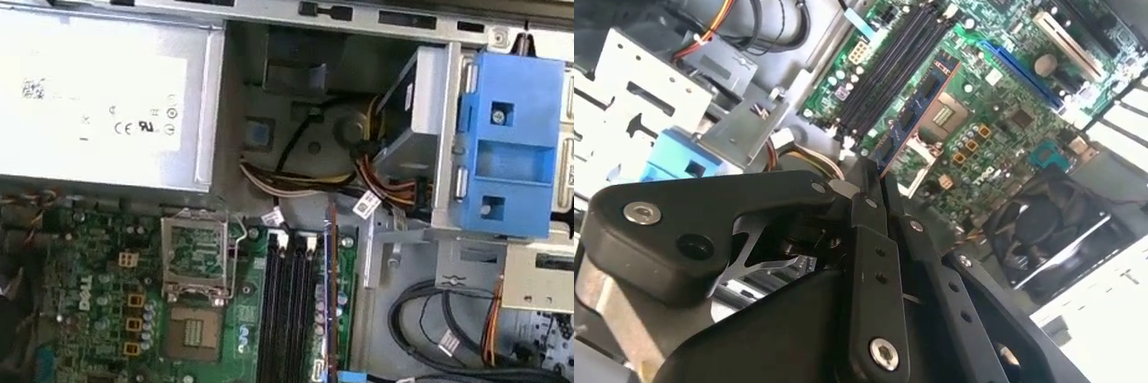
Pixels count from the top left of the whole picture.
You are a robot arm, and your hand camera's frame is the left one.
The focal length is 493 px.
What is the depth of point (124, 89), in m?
0.227
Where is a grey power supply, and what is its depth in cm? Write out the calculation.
Position in the image: (63, 99)
Edges: (70, 180), (84, 14)
Apparent span = sqrt((84 - 70)**2 + (180 - 14)**2) = 167 px
True span ~ 7.7 cm
Distance = focal length * true span / apparent span = 493 * 7.7 / 167 = 22.7 cm
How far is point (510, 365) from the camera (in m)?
0.366
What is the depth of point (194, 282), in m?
0.366
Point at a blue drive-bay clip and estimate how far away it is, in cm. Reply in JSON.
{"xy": [510, 143], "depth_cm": 22.5}
